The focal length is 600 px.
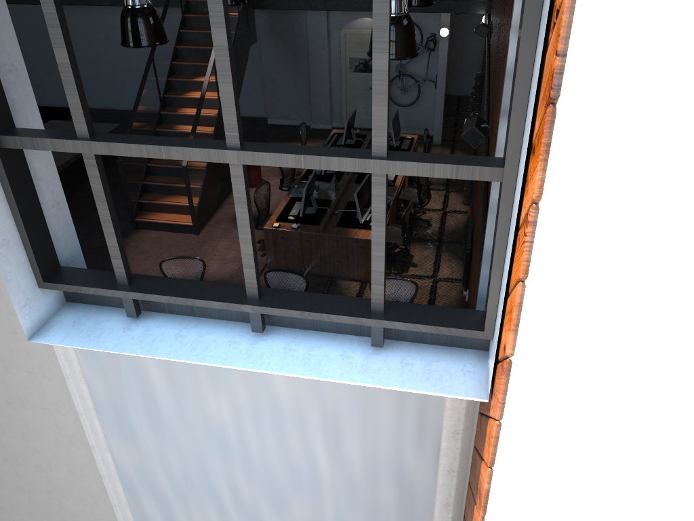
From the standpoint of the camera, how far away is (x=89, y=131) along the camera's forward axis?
265cm

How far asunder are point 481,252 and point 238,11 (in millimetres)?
8749

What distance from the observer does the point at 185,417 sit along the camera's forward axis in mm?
4122

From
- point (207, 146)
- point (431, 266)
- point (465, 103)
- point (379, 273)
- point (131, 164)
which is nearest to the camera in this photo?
point (207, 146)

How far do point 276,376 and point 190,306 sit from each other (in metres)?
0.80

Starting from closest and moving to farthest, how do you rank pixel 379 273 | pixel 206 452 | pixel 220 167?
pixel 379 273
pixel 206 452
pixel 220 167

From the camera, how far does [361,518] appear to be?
434cm

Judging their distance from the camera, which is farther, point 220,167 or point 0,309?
point 220,167

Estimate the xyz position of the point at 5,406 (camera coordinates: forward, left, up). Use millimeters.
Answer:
(4482, 2550, -1089)

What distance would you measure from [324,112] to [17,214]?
11.8 metres

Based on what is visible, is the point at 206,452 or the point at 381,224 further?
the point at 206,452

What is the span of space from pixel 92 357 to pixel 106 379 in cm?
19

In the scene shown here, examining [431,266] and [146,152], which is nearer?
[146,152]

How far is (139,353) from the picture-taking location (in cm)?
302

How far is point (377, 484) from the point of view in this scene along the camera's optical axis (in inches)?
161

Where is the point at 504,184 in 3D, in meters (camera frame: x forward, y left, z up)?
(2.33, -0.61, 0.30)

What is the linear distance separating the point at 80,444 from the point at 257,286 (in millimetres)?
2601

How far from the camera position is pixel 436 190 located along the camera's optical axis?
11.5 meters

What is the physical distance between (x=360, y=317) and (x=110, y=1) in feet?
40.0

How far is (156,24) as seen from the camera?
5.54 meters

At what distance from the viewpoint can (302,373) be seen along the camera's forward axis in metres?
2.87

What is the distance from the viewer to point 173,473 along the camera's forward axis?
4512mm

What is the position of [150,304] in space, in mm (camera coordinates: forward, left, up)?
(3275, 1073, -242)
